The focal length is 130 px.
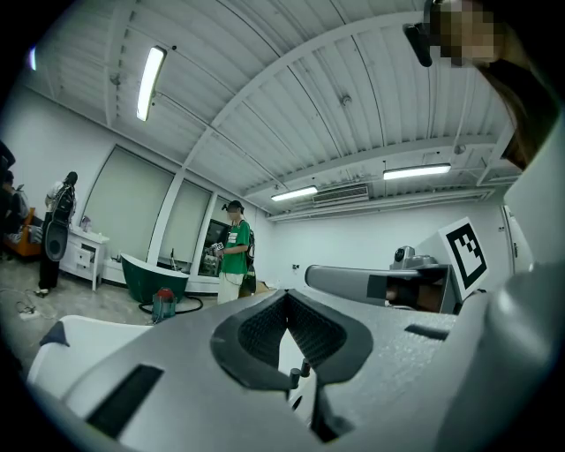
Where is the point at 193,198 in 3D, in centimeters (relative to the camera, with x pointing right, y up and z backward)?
(-220.4, 65.2, -288.1)

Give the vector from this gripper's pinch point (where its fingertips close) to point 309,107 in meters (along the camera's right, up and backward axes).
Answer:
(0.319, 1.552, -1.249)

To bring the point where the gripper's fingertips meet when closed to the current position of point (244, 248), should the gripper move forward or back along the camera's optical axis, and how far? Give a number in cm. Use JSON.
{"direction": "forward", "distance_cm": 139.0}

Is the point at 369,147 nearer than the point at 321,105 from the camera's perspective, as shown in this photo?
No

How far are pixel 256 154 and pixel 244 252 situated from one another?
1824mm

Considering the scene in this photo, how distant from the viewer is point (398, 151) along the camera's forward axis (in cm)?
149.1

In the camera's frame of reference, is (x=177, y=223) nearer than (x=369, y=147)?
No

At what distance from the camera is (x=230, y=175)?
3016 mm

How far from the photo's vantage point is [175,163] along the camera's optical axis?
2.403m

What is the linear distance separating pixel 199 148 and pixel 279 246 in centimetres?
349.5

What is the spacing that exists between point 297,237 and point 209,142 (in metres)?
3.344

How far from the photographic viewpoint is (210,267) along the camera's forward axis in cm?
313.6

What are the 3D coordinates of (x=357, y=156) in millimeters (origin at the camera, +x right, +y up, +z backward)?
(1228, 1129, -1904)

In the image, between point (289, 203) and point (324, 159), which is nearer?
point (324, 159)

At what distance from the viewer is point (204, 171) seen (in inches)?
109.55

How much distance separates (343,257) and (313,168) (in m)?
2.288

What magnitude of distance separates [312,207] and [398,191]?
225.6 cm

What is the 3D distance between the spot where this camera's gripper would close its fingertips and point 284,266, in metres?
4.167

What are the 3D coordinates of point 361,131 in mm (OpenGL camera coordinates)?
(1121, 1353, -1530)

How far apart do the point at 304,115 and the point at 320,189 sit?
5.658ft

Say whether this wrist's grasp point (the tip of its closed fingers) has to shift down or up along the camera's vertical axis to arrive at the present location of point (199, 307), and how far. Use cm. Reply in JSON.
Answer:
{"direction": "down", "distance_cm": 147.9}

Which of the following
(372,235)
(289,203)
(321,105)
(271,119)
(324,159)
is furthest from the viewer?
(289,203)

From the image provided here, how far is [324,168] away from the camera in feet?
7.422

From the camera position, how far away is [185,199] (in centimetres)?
271.7

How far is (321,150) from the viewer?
6.706 feet

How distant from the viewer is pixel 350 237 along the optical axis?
127.81 inches

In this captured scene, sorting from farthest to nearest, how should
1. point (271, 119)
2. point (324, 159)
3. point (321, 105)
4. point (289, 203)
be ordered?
point (289, 203) > point (324, 159) > point (271, 119) > point (321, 105)
